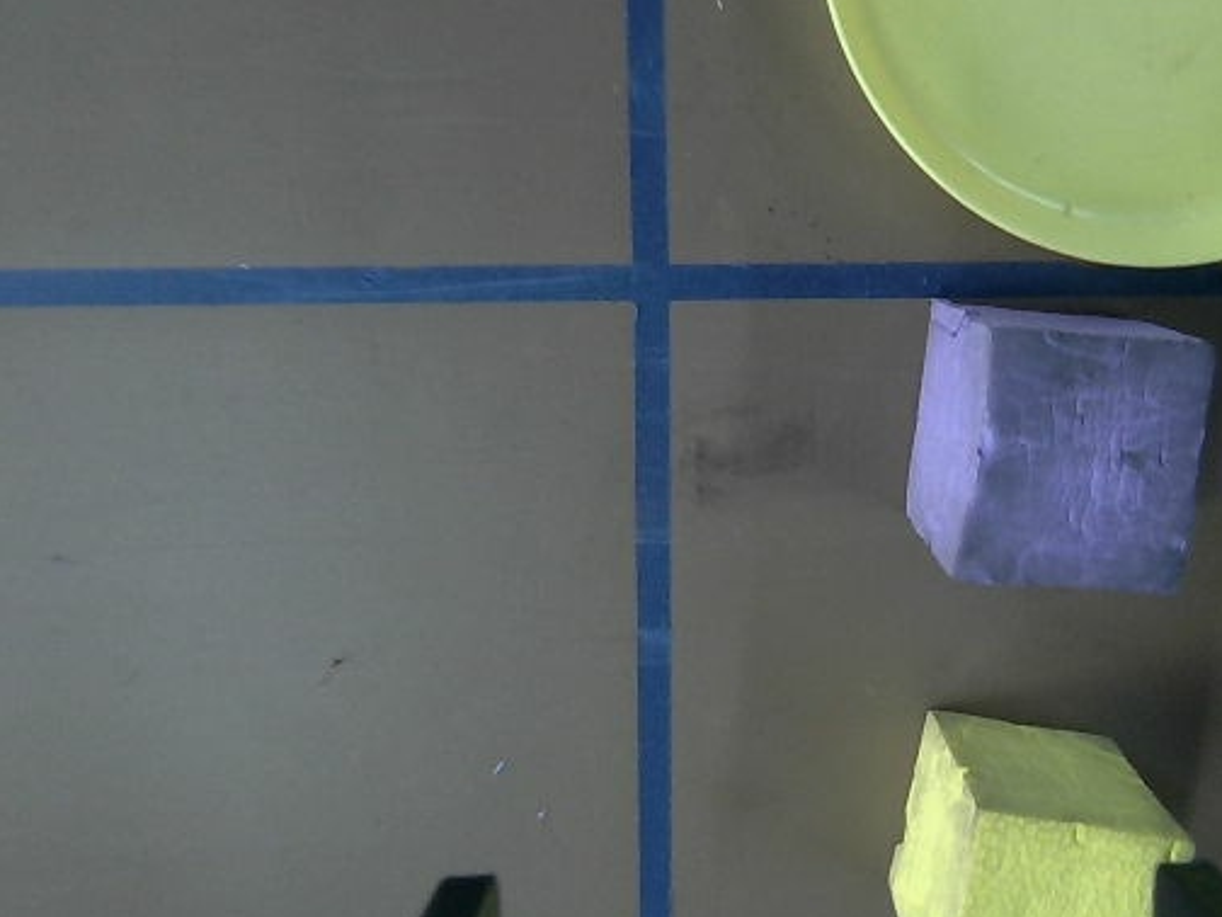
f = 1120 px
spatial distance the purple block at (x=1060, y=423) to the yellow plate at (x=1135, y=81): 10.4cm
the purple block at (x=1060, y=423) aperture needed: 7.4cm
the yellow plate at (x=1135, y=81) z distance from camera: 30.1cm
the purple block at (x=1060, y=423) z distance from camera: 26.7cm
